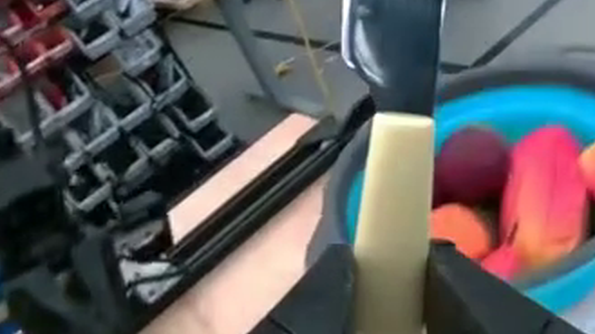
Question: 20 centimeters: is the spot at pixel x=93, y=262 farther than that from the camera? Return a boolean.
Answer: True

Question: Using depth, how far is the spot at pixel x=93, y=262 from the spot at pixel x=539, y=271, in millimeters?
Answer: Roughly 297 millimeters.

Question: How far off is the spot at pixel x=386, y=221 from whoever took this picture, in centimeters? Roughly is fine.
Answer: Around 10 centimeters.

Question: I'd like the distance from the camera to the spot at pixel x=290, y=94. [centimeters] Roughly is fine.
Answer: I'd estimate 300 centimeters.

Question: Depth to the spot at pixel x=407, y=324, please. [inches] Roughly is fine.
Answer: 4 inches.

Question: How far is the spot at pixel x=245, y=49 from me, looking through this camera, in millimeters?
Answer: Around 2817 millimeters.

